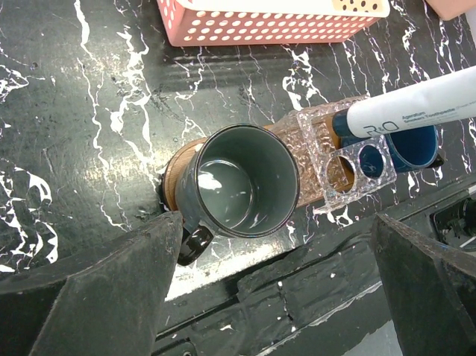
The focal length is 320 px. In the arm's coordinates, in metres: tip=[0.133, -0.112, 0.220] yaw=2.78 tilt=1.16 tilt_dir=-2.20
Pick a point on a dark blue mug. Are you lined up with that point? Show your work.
Dark blue mug: pixel (412, 143)
Where the gripper would land, going straight down: (204, 231)
Offset right in the image ≈ 0.270 m
Offset up in the image ≈ 0.119 m
Image right, in the arm's axes = (cos(yaw), sin(yaw)) = (cos(2.78), sin(2.78)) = (-0.935, 0.354)
Image up, in the arm's axes = (-sin(yaw), cos(yaw)) = (-0.354, -0.935)
Move = offset right · image right + offset up · image up = 0.270 · (-0.935, 0.354) + 0.119 · (-0.354, -0.935) = (-0.295, -0.016) m
New position = tip + move = (0.133, -0.112) + (-0.295, -0.016) = (-0.162, -0.128) m
Distance to move = √((-0.295)² + (-0.016)²) = 0.295 m
Lined up (within 0.02 m)? 0.295 ≥ 0.02, so no
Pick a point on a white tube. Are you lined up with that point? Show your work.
White tube: pixel (467, 93)
Where the gripper would land, going straight down: (204, 231)
Offset right in the image ≈ 0.127 m
Offset up in the image ≈ 0.085 m
Image right, in the arm's axes = (cos(yaw), sin(yaw)) = (cos(2.78), sin(2.78)) = (-0.935, 0.354)
Image up, in the arm's axes = (-sin(yaw), cos(yaw)) = (-0.354, -0.935)
Move = offset right · image right + offset up · image up = 0.127 · (-0.935, 0.354) + 0.085 · (-0.354, -0.935) = (-0.149, -0.035) m
New position = tip + move = (0.133, -0.112) + (-0.149, -0.035) = (-0.016, -0.147) m
Distance to move = √((-0.149)² + (-0.035)²) = 0.153 m
Lined up (within 0.02 m)? 0.153 ≥ 0.02, so no
